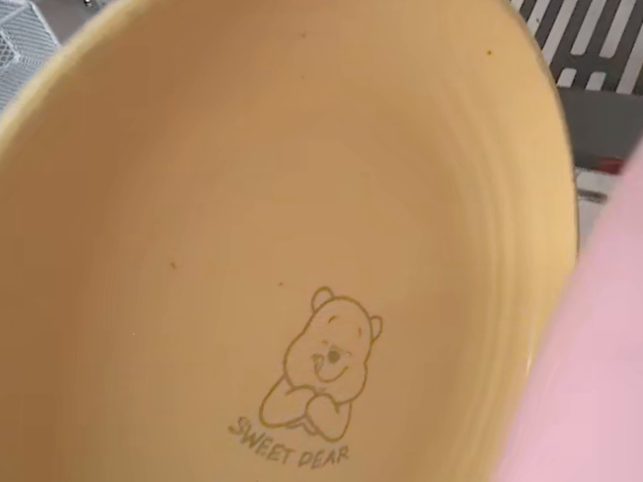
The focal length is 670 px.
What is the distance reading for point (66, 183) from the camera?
0.114 metres

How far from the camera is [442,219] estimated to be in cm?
19.6

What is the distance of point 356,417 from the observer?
19.2cm

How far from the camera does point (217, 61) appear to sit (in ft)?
0.419

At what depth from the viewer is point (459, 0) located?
0.156 metres

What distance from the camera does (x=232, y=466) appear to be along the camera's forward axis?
16.5 centimetres

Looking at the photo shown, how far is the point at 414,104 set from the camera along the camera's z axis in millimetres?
171

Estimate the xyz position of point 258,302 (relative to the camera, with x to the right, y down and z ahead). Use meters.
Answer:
(-0.013, 0.014, 0.162)

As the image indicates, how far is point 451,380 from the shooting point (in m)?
0.214

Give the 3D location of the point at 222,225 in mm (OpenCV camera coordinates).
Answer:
(-19, -3, 150)

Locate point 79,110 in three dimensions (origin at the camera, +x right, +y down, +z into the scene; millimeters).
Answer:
(-32, -17, 109)

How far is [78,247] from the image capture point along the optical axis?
0.400ft

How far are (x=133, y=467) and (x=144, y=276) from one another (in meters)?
0.037

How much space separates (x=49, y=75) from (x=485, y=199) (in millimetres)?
130

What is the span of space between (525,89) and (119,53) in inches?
4.51

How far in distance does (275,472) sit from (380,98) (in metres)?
0.092
